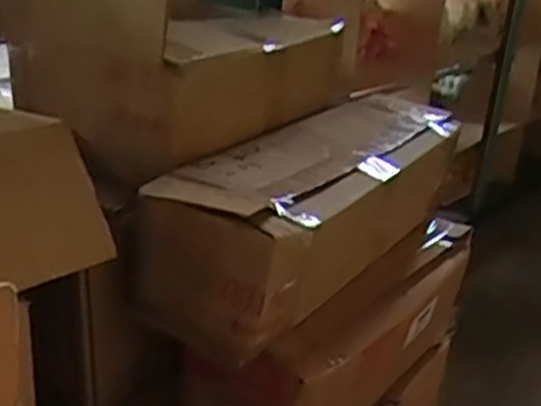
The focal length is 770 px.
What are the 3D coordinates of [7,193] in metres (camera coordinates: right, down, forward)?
(-0.220, -0.008, 0.653)

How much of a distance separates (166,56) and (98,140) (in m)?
0.136

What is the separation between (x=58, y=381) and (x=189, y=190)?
0.271 m

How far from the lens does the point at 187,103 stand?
2.942ft

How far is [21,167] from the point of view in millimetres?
670

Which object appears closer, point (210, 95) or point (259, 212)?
point (259, 212)

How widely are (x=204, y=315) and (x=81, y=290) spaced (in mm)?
151

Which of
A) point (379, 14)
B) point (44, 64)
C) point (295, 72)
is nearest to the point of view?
point (44, 64)

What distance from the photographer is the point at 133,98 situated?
0.892 m

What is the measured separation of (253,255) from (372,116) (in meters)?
0.502

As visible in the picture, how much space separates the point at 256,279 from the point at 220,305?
51mm

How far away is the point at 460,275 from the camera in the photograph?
3.836 feet

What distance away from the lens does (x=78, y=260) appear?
69.0cm

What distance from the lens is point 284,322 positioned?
807 millimetres

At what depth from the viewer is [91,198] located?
72.6 centimetres

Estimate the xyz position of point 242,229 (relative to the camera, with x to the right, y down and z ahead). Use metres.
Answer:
(-0.027, 0.025, 0.747)

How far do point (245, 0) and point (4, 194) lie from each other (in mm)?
1006

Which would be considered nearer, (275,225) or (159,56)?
(275,225)

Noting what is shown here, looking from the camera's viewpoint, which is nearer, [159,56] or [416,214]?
[159,56]

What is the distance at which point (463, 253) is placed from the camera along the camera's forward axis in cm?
115.2

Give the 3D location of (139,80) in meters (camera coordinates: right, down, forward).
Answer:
(-0.148, -0.139, 0.878)

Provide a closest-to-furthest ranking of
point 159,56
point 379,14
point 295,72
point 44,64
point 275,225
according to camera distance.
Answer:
point 275,225 < point 159,56 < point 44,64 < point 295,72 < point 379,14

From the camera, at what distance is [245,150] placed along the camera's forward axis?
97.9cm
